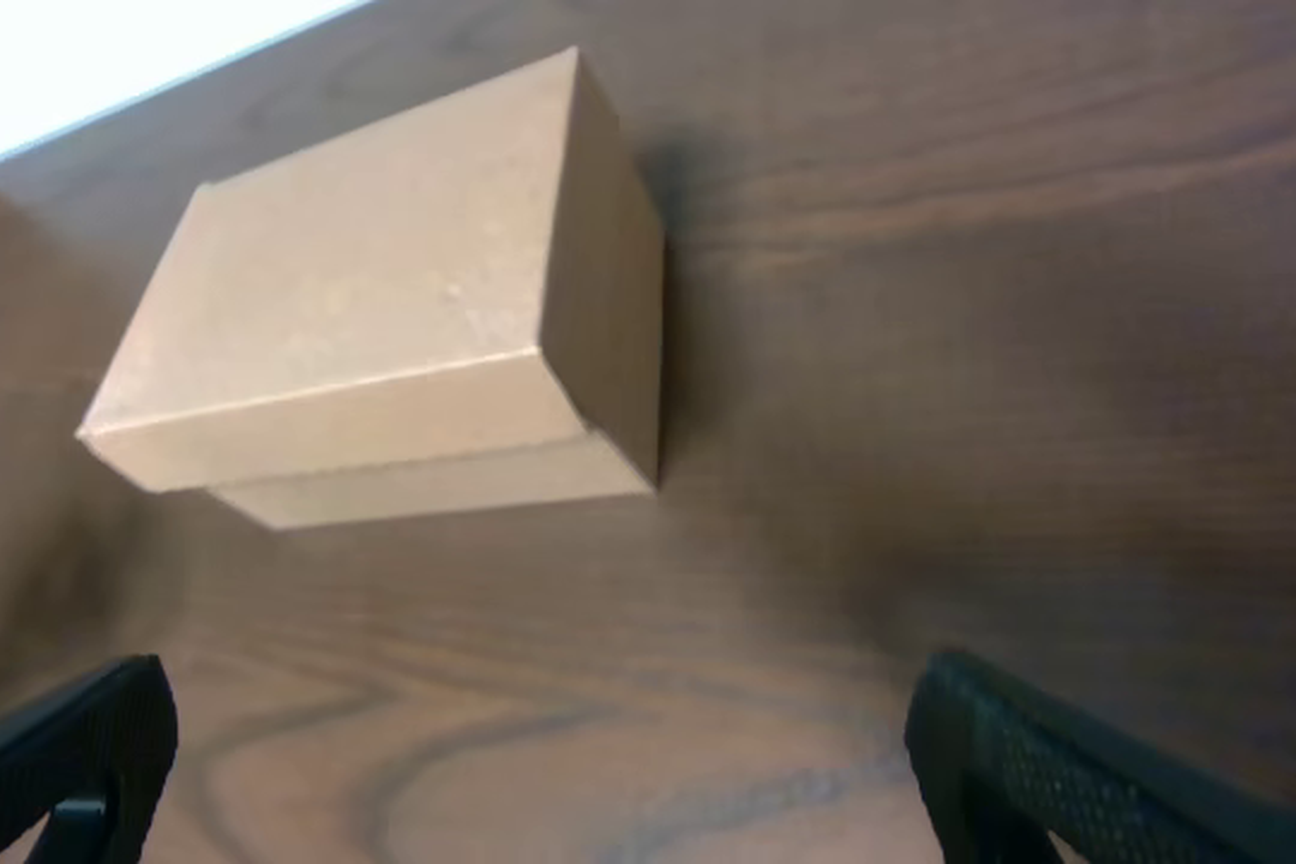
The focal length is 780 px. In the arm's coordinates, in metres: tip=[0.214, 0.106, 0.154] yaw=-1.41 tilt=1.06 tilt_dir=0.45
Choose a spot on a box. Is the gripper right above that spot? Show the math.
Box: pixel (385, 363)
Where the gripper would land: (800, 828)
Error right in the image ≈ -0.080 m
Error up in the image ≈ 0.118 m
Image right, in the arm's axes = (cos(yaw), sin(yaw)) = (cos(-1.41), sin(-1.41)) = (0.160, -0.987)
Image up, in the arm's axes = (-sin(yaw), cos(yaw)) = (0.987, 0.160)
Move = error right × image right + error up × image up = -0.080 × (0.160, -0.987) + 0.118 × (0.987, 0.160) = (0.104, 0.098) m
New position = tip + move = (0.214, 0.106) + (0.104, 0.098) = (0.318, 0.204) m
Distance to move = √(0.104² + 0.098²) = 0.143 m
Lined up (within 0.02 m)? 0.143 ≥ 0.02, so no
